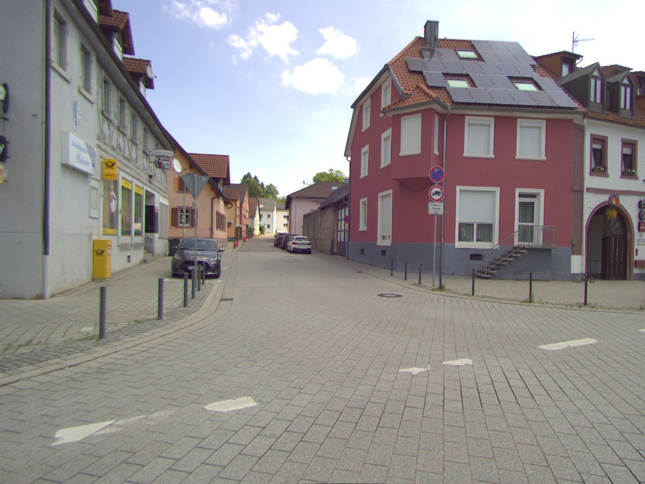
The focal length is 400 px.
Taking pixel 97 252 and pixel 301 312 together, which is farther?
pixel 97 252

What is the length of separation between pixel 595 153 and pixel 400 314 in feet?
58.3

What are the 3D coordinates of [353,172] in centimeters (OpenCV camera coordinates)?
(214, -461, 2721)

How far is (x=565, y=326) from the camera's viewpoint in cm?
723

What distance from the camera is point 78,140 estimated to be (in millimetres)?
11595

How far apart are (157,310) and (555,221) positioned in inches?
714

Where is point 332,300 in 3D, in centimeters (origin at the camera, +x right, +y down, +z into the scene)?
(26, 143, 1007)

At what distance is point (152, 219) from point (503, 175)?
18.7 m

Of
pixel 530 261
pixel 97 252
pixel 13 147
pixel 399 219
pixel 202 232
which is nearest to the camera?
pixel 13 147

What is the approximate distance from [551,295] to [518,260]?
600 cm

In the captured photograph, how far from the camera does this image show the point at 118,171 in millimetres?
15985

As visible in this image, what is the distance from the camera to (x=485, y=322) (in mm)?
7591

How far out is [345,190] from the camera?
2894 centimetres

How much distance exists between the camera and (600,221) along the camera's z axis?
71.8ft

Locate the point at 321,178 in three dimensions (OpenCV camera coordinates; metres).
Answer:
(-0.11, -10.31, 67.18)

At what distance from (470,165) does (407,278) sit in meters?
6.61

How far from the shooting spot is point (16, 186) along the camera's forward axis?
9.65 m

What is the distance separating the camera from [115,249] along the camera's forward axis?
15.9 m

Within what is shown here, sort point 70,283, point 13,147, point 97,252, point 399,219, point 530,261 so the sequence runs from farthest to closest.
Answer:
point 399,219, point 530,261, point 97,252, point 70,283, point 13,147

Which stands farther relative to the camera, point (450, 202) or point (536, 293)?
point (450, 202)

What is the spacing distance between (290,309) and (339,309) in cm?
107

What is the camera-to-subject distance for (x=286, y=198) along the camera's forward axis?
69547 mm

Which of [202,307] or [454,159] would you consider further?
[454,159]
